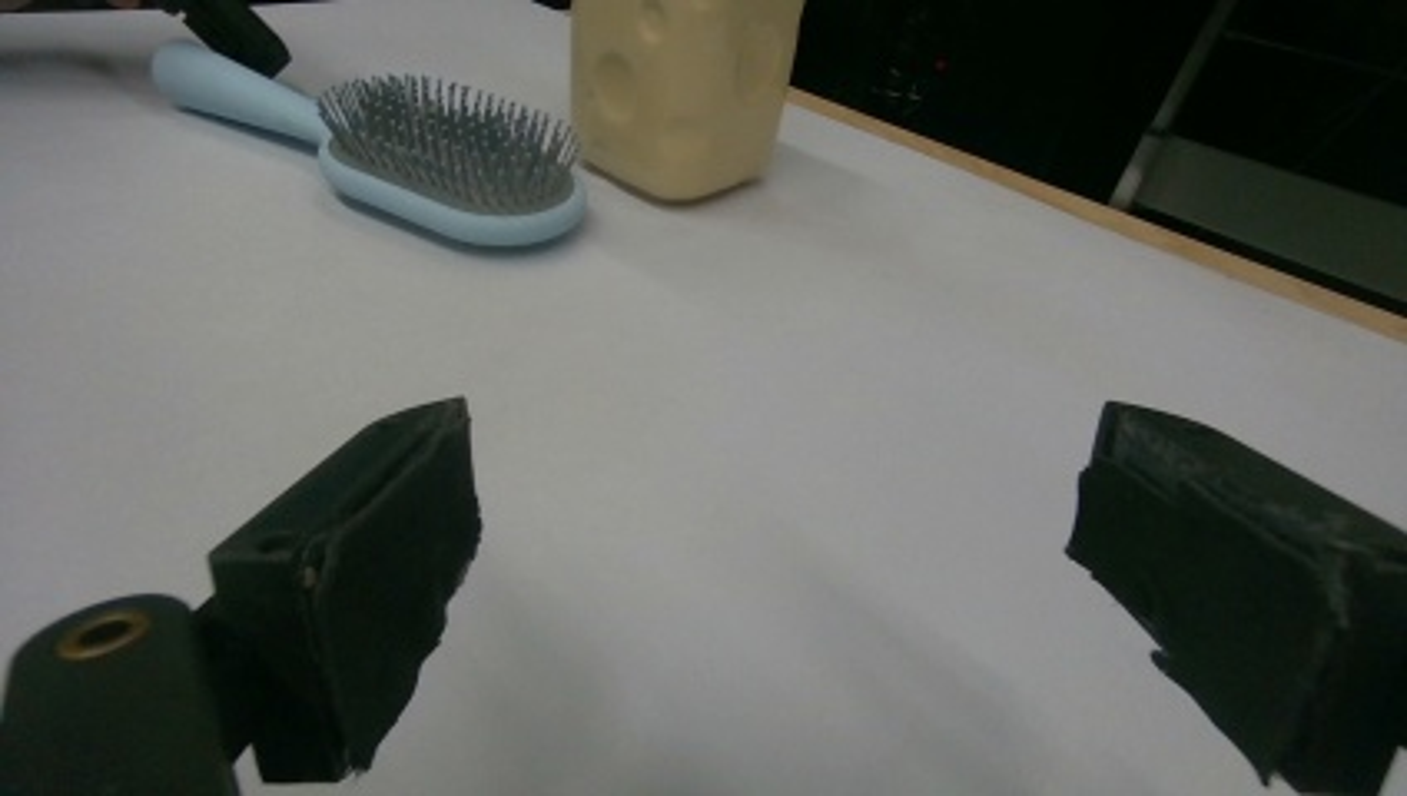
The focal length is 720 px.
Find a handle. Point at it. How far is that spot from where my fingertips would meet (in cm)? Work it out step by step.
Where the fingertips would meet: at (759, 439), depth ≈ 11.2 cm
Handle: at (207, 84), depth ≈ 33.3 cm
Ahead = object depth - fingertip depth = 33.3 - 11.2 = 22.1 cm
Right of the fingertips ≈ -23.9 cm
Down from the fingertips ≈ -15.2 cm
Straight-line distance = √(ahead² + right² + down²) = √(22.1² + (-23.9)² + (-15.2)²) = 35.9 cm
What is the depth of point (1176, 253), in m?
0.38
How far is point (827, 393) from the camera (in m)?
0.25
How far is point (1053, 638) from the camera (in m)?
0.18
